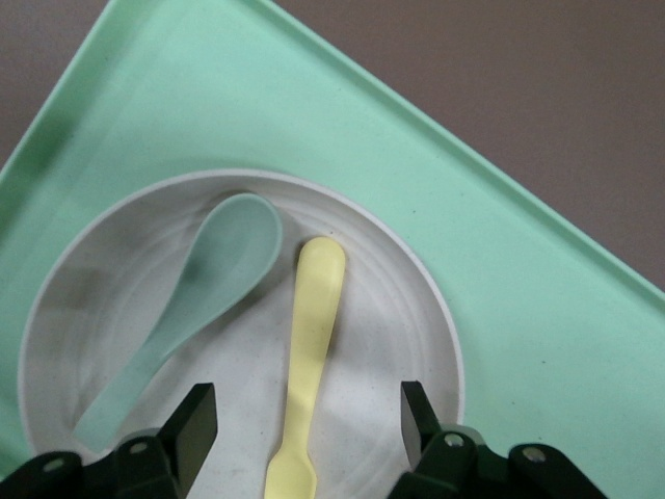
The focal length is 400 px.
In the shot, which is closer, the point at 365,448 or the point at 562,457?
the point at 562,457

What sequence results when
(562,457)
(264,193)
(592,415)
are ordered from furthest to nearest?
1. (592,415)
2. (264,193)
3. (562,457)

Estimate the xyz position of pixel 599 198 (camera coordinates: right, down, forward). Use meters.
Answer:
(0.132, -0.027, 0.199)

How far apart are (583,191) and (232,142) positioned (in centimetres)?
17.6

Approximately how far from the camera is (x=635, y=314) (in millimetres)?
202

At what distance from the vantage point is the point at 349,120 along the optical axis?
195 millimetres

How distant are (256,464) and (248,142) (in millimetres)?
162

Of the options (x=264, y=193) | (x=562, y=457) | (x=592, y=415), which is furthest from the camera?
(x=592, y=415)

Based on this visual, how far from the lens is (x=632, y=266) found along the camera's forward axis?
0.662 feet

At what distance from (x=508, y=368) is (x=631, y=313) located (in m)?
0.068

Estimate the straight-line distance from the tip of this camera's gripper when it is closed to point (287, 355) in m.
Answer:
0.039

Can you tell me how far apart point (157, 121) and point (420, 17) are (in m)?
0.138

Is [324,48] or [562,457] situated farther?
[324,48]

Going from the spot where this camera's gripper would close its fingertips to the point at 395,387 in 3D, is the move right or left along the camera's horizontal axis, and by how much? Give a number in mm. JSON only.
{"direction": "right", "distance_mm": 41}

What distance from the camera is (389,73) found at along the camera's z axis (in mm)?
196

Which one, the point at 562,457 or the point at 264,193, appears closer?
the point at 562,457

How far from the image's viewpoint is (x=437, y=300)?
0.183m

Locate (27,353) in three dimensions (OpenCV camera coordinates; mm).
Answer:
(-138, 46, 178)

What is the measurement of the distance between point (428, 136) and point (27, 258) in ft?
0.684

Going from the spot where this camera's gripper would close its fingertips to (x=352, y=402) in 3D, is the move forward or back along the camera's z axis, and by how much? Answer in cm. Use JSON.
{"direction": "forward", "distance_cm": 3.9}

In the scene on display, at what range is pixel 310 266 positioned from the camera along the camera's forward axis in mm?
190

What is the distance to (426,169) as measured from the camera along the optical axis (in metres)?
0.197

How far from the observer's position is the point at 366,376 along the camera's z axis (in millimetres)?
202

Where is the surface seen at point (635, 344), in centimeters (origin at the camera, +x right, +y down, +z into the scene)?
(15.3, 4.8, 20.3)

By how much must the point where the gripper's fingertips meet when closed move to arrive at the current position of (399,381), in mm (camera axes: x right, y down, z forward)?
(43, 5, 38)

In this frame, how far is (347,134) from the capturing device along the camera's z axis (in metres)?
0.196

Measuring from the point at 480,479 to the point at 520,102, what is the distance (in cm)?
17.2
